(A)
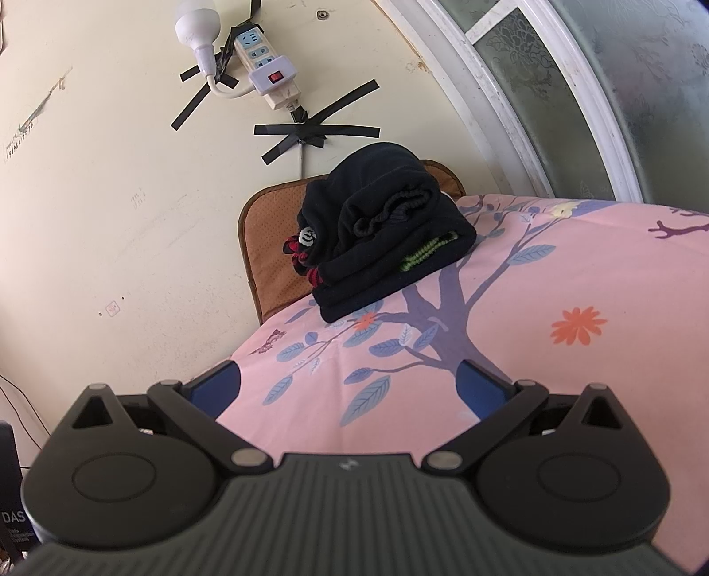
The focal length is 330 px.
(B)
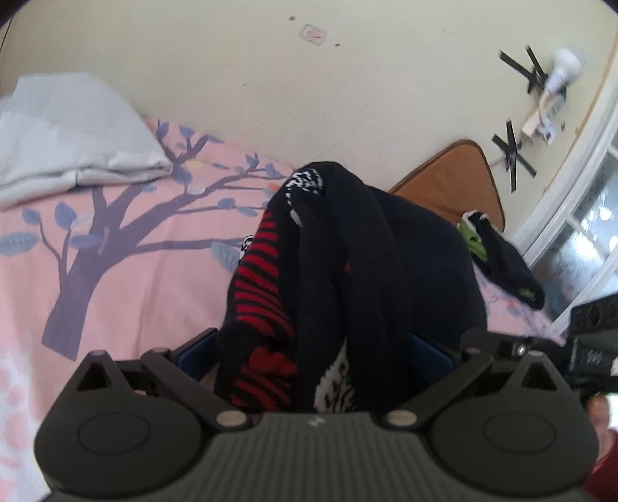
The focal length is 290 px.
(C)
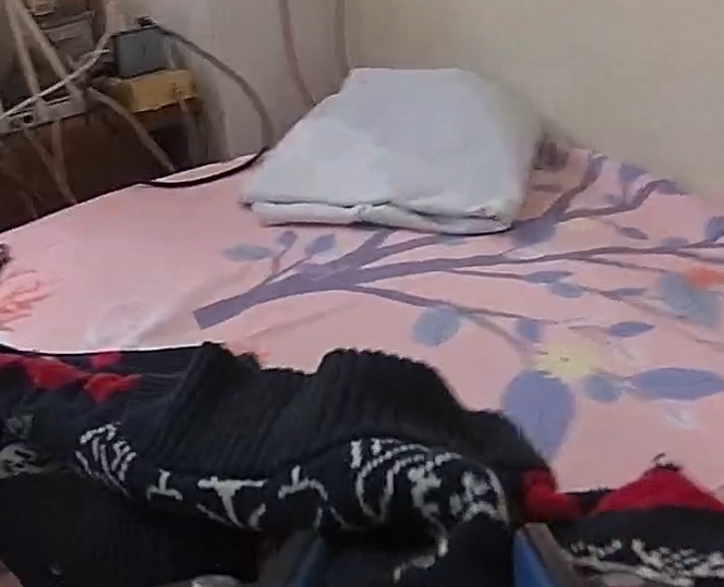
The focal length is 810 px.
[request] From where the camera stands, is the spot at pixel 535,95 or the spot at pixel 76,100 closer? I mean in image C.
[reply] the spot at pixel 535,95
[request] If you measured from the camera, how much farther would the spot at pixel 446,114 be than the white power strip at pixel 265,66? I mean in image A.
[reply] 89 mm
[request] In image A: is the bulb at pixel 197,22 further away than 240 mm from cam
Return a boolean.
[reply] true
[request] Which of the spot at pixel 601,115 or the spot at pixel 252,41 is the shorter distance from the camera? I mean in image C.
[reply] the spot at pixel 601,115
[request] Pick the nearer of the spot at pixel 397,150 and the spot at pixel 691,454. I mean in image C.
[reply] the spot at pixel 691,454
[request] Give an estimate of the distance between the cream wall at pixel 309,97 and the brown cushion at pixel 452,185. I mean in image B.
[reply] 326 mm
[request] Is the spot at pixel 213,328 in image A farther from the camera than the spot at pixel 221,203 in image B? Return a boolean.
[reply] true
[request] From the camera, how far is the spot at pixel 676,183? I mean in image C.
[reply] 586 mm
